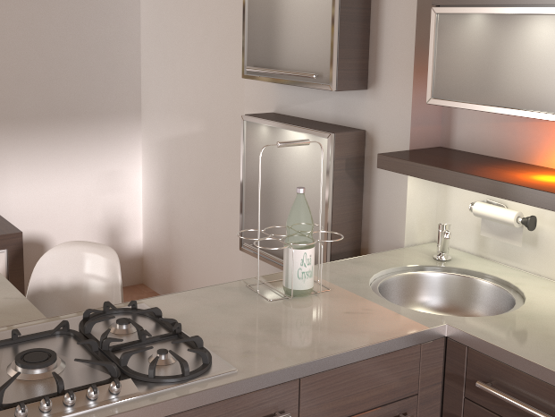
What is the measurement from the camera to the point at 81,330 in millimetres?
2018

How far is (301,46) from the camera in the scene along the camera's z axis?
296 centimetres

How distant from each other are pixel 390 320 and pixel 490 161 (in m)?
0.72

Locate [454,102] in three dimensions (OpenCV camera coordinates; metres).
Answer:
(0.53, -0.32, 2.39)

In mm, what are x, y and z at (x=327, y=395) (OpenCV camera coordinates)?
(120, 454, 1992)

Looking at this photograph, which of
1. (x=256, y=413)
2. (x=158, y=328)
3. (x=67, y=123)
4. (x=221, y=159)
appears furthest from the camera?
(x=67, y=123)

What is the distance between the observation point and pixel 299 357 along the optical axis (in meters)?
1.96

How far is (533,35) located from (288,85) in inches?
52.5

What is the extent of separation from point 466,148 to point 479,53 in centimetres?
54

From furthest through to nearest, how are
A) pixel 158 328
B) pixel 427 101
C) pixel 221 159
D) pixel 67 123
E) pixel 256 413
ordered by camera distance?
pixel 67 123 > pixel 221 159 > pixel 427 101 > pixel 158 328 > pixel 256 413

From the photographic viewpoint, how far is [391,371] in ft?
6.93

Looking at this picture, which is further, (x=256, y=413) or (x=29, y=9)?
(x=29, y=9)

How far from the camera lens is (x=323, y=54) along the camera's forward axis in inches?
113

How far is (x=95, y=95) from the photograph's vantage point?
4.64 metres

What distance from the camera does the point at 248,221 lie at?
11.2 feet

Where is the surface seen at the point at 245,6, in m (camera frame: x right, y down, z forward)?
(-0.13, -0.83, 3.22)

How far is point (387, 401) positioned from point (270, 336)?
35cm

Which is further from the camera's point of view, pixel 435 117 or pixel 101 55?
pixel 101 55

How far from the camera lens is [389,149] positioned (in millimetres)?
2883

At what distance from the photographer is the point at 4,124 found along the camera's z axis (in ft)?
14.3

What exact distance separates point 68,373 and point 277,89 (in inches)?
74.0

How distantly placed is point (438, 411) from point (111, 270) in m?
1.29

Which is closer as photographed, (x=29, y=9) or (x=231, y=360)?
(x=231, y=360)
